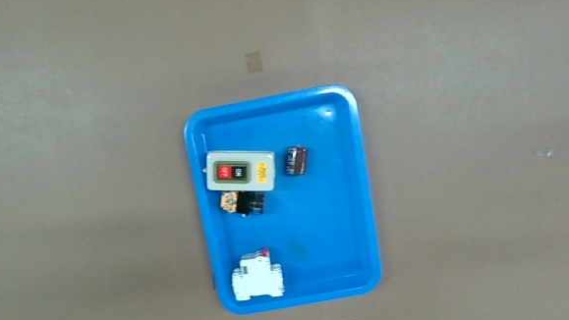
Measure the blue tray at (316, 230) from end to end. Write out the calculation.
True size ≈ 32.7 cm
Edge pixels: (266, 98), (302, 304)
Size in the image = √((302 − 266)² + (304 − 98)²) = 209 px
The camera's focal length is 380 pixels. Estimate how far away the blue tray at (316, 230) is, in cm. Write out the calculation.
Depth = focal length × true size ÷ size in the image = 380 × 32.7 ÷ 209 = 59.5 cm
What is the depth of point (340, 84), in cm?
58.5
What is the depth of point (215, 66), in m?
0.585
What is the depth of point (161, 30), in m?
0.579
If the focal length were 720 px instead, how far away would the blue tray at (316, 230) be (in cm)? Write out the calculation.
Depth = focal length × true size ÷ size in the image = 720 × 32.7 ÷ 209 = 112.7 cm
